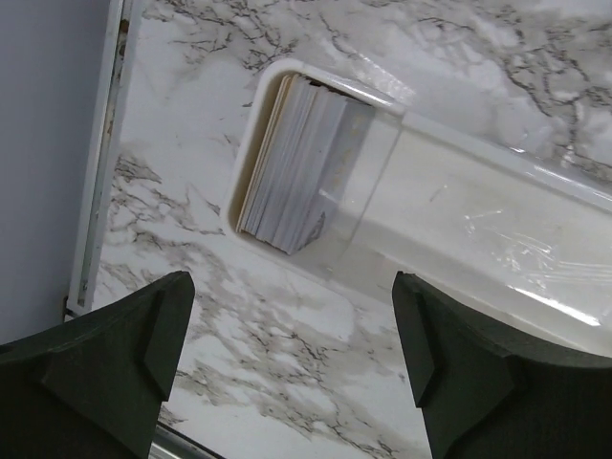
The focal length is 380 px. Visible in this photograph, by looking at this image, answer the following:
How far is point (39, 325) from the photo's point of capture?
1.194 feet

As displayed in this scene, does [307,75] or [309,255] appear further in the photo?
[309,255]

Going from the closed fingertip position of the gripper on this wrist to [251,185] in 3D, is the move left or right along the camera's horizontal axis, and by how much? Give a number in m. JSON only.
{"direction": "left", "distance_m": 0.023}

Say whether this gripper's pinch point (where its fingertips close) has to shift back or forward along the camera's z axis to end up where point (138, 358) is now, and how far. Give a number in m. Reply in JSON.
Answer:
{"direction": "back", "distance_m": 0.048}

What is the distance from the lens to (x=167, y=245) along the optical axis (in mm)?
293

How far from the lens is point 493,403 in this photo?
70mm

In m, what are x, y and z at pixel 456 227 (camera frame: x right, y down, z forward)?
(0.090, -0.004, 0.229)

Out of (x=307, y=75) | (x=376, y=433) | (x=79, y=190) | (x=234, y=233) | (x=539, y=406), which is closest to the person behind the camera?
(x=539, y=406)

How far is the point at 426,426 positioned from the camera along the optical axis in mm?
112

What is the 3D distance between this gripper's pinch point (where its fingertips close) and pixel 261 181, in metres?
0.066

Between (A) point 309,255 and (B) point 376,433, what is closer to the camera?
(A) point 309,255

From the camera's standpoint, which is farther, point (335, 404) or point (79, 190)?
point (79, 190)

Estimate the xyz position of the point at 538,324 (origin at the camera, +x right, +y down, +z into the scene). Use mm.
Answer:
(146, 57, 235)

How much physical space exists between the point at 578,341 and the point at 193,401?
0.995 feet

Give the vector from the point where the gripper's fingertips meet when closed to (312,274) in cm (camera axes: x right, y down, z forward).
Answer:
(0.8, 0.3, 5.2)

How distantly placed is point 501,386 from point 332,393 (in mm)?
246

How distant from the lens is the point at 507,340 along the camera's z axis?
0.260ft

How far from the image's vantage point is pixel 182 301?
0.442 ft

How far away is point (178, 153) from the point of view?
0.875 feet

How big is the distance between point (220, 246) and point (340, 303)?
99 millimetres

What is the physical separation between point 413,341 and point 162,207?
0.735 feet

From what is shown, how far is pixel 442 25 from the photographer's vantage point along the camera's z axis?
0.202 metres

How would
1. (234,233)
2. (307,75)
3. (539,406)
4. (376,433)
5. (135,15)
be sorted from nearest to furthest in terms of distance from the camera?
(539,406) < (307,75) < (234,233) < (135,15) < (376,433)

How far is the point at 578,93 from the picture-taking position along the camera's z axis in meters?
0.195

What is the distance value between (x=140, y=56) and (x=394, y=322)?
0.829ft

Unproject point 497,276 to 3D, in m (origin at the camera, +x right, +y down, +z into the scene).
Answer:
(0.118, 0.027, 0.233)

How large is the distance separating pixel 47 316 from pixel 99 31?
0.271 metres
